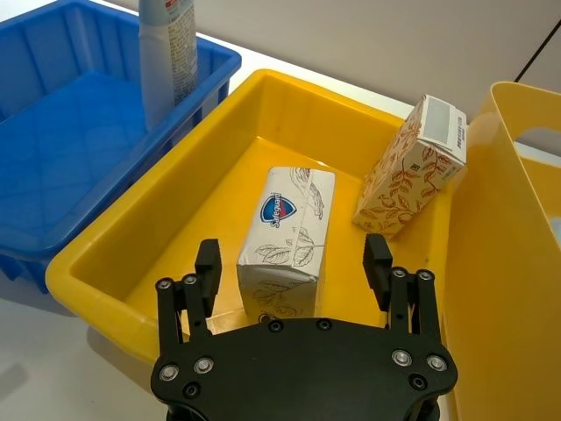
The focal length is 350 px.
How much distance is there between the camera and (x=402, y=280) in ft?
0.496

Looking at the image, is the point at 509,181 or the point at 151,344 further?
the point at 509,181

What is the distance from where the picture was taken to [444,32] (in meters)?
0.398

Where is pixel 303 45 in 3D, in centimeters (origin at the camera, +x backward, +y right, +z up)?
(-45.7, 3.0, 22.0)

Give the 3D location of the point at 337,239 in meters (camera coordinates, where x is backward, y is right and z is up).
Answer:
(-0.281, 0.046, -0.024)

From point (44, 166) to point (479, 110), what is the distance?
34.4 cm

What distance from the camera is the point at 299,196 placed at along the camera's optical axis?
6.25 inches

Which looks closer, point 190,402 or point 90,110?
point 190,402

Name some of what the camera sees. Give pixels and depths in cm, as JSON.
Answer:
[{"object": "orange-speckled carton", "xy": [411, 167], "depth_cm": 22.9}, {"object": "blue emblem", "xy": [278, 209], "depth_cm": 15.4}]

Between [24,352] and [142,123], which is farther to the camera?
[142,123]

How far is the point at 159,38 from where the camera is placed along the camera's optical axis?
23.3 cm

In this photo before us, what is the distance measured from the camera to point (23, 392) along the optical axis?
0.179m

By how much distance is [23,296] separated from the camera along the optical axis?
21.0cm

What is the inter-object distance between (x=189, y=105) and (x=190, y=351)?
0.189 metres

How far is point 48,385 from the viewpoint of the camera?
18.3cm

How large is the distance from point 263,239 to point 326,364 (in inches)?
2.23

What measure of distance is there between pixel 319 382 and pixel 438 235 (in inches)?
5.66

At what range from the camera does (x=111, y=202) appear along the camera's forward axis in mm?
190
